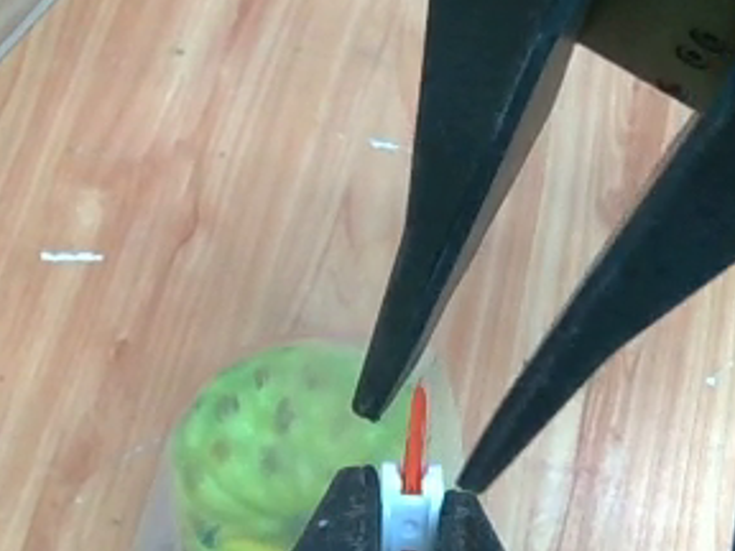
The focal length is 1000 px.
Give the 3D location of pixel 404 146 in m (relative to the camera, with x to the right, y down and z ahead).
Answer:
(0.017, -0.056, 0.451)

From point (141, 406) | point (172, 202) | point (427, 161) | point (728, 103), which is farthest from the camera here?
point (172, 202)

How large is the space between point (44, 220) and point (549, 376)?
1.106 ft

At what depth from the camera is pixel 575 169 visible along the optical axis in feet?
1.456

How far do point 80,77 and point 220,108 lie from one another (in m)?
0.066

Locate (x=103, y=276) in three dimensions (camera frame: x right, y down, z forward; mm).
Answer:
(-112, 1, 430)

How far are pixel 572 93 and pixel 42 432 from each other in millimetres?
273

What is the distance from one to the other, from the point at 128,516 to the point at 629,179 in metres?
0.256

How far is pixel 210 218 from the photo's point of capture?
1.440ft

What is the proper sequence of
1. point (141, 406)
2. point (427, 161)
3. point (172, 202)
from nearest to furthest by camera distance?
point (427, 161), point (141, 406), point (172, 202)

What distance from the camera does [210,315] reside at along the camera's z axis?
0.422m

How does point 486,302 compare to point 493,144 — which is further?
point 486,302

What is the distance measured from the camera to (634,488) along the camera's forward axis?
1.282 ft

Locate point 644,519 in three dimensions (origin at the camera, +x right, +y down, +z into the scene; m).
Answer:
(0.111, 0.097, 0.386)

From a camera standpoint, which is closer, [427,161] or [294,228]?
[427,161]

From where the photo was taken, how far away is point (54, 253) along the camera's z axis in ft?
1.424

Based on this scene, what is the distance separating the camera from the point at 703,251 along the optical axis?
129 mm

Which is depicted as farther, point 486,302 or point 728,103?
point 486,302

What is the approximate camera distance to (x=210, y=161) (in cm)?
44.9

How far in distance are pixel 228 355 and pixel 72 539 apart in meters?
0.095

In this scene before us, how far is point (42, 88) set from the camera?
46.4 cm

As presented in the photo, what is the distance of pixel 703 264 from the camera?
130mm

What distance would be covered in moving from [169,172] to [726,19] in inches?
13.12
